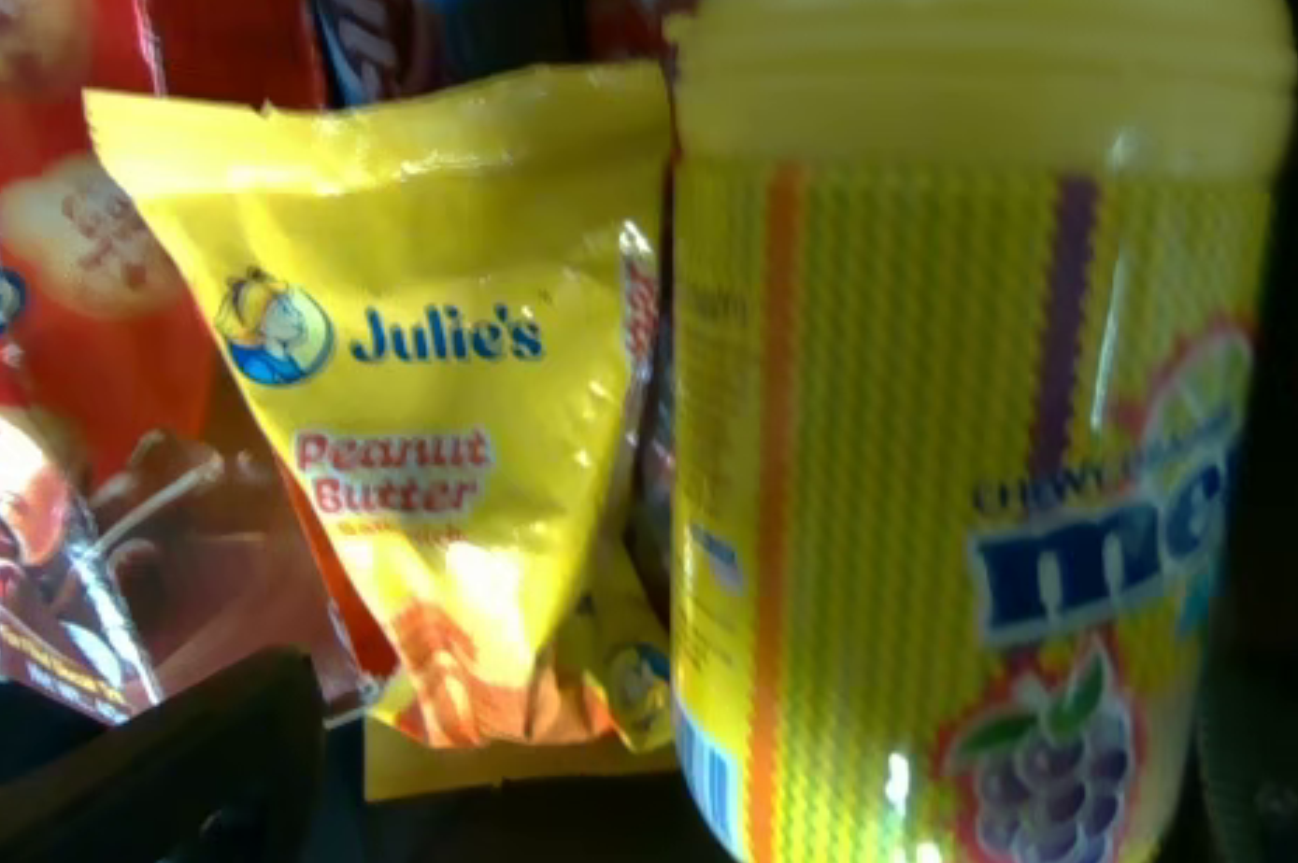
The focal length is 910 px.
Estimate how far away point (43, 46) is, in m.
0.101
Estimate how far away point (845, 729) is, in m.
0.081
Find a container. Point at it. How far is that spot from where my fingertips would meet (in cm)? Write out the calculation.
Where the fingertips would meet: pixel (749, 714), depth ≈ 9.5 cm
Container: pixel (988, 63), depth ≈ 6.7 cm
Forward = object depth − fingertip depth = 6.7 − 9.5 = -2.8 cm
Right of the fingertips ≈ 1.8 cm
Down from the fingertips ≈ -5.8 cm
Total distance = √(forward² + right² + down²) = √((-2.8)² + 1.8² + (-5.8)²) = 6.7 cm
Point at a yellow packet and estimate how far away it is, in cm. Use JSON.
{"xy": [407, 242], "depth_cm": 10.4}
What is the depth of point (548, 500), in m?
0.113
